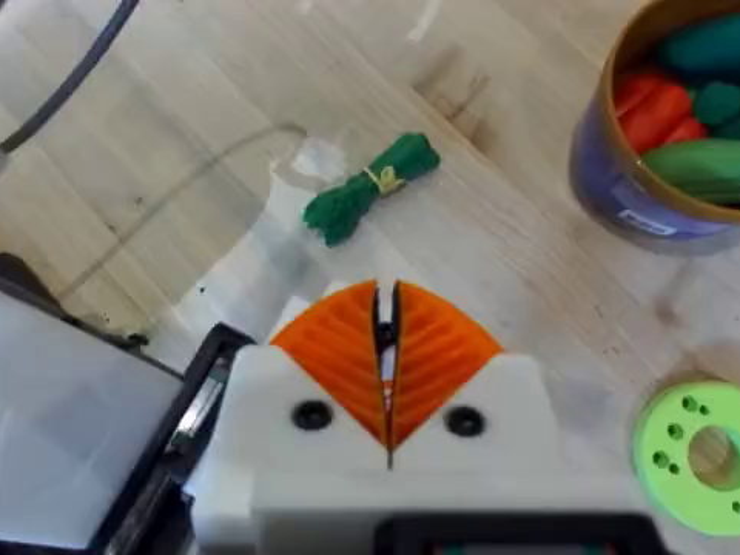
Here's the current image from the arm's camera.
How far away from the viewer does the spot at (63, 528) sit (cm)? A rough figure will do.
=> About 16 centimeters.
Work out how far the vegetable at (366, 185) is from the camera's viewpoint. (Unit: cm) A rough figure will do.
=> About 38 centimeters.
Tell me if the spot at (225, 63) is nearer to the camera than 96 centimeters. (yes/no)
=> Yes.
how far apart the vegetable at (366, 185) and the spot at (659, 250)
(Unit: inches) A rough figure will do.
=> About 8 inches.
